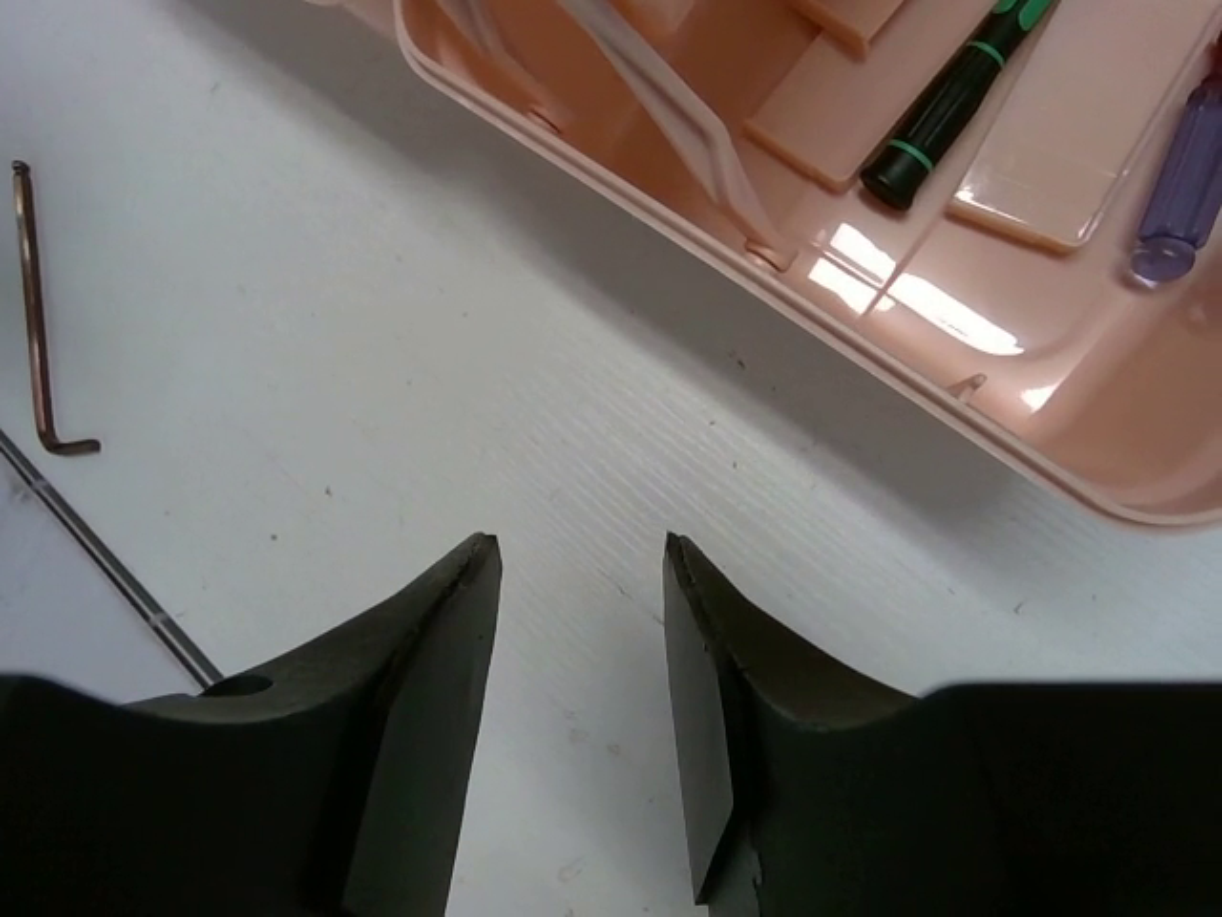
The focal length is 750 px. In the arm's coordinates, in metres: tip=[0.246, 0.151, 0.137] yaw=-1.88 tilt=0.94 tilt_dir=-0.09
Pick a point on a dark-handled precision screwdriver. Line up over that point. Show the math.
Dark-handled precision screwdriver: at (927, 132)
Going straight down, the gripper lands at: (694, 523)
Offset right in the image ~ 0.075 m
Offset up in the image ~ 0.123 m
Image right, in the arm's axes = (cos(yaw), sin(yaw)) = (cos(-1.88), sin(-1.88)) = (-0.304, -0.953)
Image up, in the arm's axes = (-sin(yaw), cos(yaw)) = (0.953, -0.304)
Move = offset right * image right + offset up * image up = 0.075 * (-0.304, -0.953) + 0.123 * (0.953, -0.304) = (0.094, -0.109) m
Goal = tip + move = (0.246, 0.151) + (0.094, -0.109) = (0.340, 0.042) m
Length of the move = sqrt(0.094**2 + (-0.109)**2) = 0.144 m
Lined up before moving (within 0.02 m)? 0.144 >= 0.02, so no
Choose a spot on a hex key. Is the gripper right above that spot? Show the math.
Hex key: at (41, 354)
Going straight down, the gripper lands at: (694, 523)
Offset right in the image ~ -0.320 m
Offset up in the image ~ 0.074 m
Image right, in the arm's axes = (cos(yaw), sin(yaw)) = (cos(-1.88), sin(-1.88)) = (-0.304, -0.953)
Image up, in the arm's axes = (-sin(yaw), cos(yaw)) = (0.953, -0.304)
Move = offset right * image right + offset up * image up = -0.320 * (-0.304, -0.953) + 0.074 * (0.953, -0.304) = (0.168, 0.282) m
Goal = tip + move = (0.246, 0.151) + (0.168, 0.282) = (0.414, 0.433) m
Length of the move = sqrt(0.168**2 + 0.282**2) = 0.328 m
Lined up (within 0.02 m)? 0.328 >= 0.02, so no
